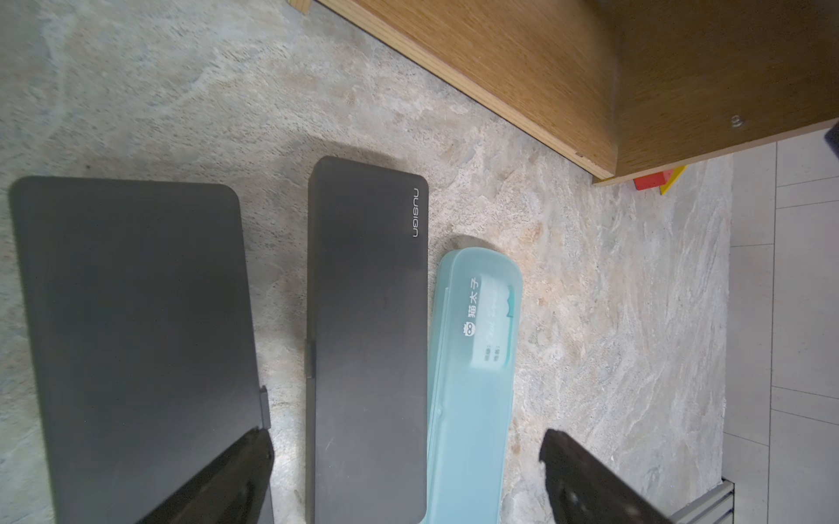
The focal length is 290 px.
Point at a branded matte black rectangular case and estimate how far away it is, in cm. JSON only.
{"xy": [368, 202], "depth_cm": 15.9}
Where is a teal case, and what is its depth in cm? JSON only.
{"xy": [479, 277], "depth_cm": 21.0}
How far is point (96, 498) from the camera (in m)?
0.108
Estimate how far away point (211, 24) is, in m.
0.144
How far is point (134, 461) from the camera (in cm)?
11.3
